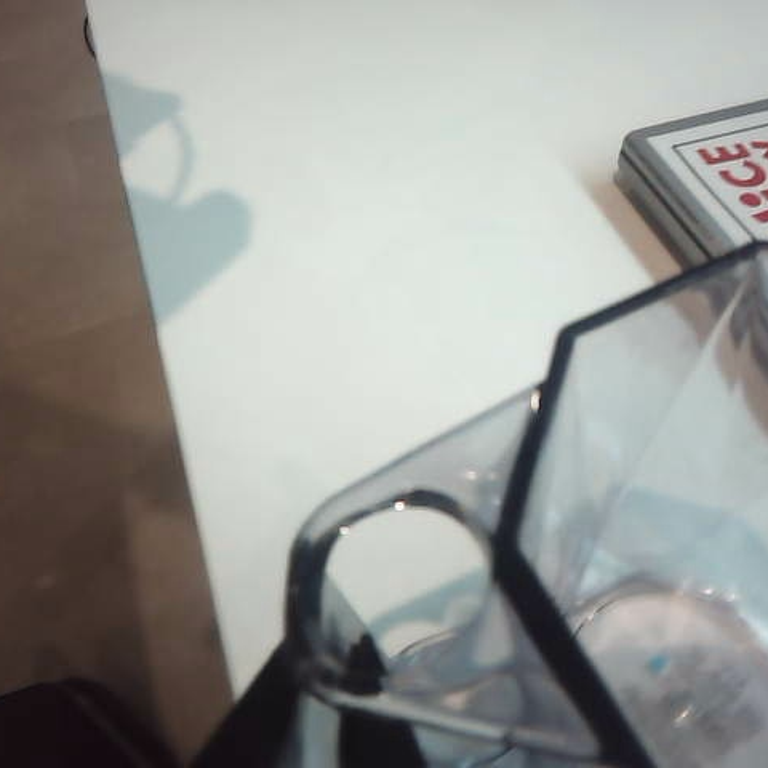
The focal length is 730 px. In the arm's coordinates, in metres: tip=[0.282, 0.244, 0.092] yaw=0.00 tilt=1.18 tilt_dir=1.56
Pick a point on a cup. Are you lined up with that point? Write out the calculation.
Cup: at (645, 530)
Going straight down, the gripper lands at: (349, 762)
Error right in the image ≈ 0.073 m
Error up in the image ≈ 0.055 m
Image right, in the arm's axes = (cos(yaw), sin(yaw)) = (cos(0.00), sin(0.00)) = (1.000, 0.000)
Image up, in the arm's axes = (-sin(yaw), cos(yaw)) = (0.000, 1.000)
Move = error right × image right + error up × image up = 0.073 × (1.000, 0.000) + 0.055 × (0.000, 1.000) = (0.073, 0.055) m
New position = tip + move = (0.282, 0.244) + (0.073, 0.055) = (0.355, 0.299) m
Length of the move = √(0.073² + 0.055²) = 0.091 m
Lined up (within 0.02 m)? 0.091 ≥ 0.02, so no
